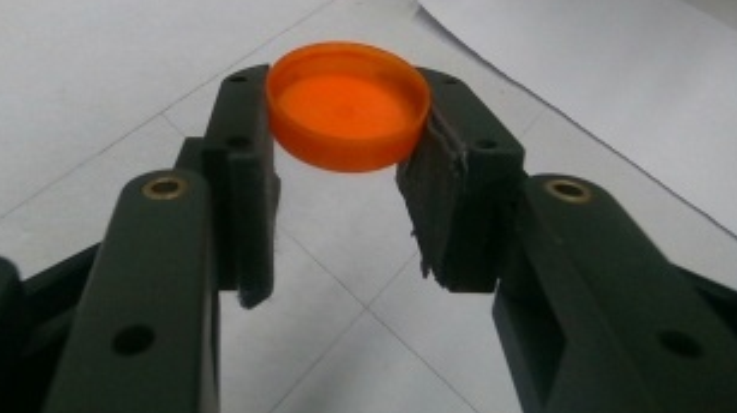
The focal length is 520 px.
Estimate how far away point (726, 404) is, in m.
0.047
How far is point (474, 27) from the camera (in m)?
0.209
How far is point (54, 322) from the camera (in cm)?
6.9
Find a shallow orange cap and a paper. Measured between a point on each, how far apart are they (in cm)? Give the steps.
Shallow orange cap: at (346, 92), depth ≈ 11.0 cm
Paper: at (682, 94), depth ≈ 20.0 cm
Difference across the image ≈ 13.9 cm
Depth difference = 20.0 - 11.0 = 9.0 cm
Distance = √(difference across the image² + depth difference²) = √(13.9² + 9.0²) = 16.6 cm
